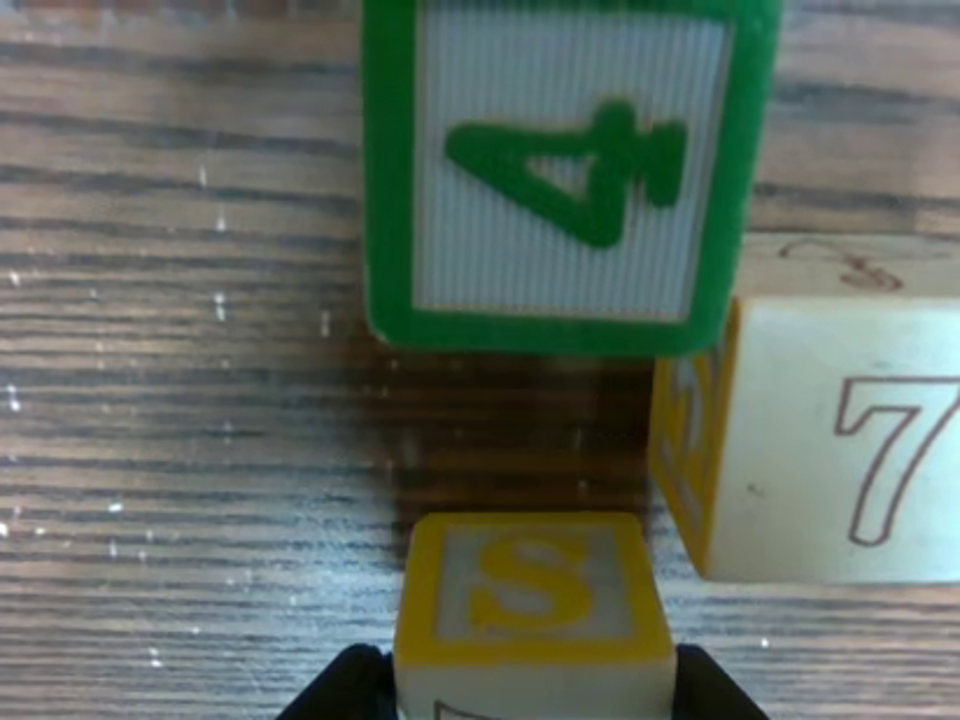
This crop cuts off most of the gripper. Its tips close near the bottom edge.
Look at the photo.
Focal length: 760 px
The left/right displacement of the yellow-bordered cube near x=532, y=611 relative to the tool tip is 0.004 meters right.
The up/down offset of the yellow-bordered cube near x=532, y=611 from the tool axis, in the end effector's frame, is 0.015 meters up.
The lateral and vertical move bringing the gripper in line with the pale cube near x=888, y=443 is 0.035 meters right and 0.041 meters up.
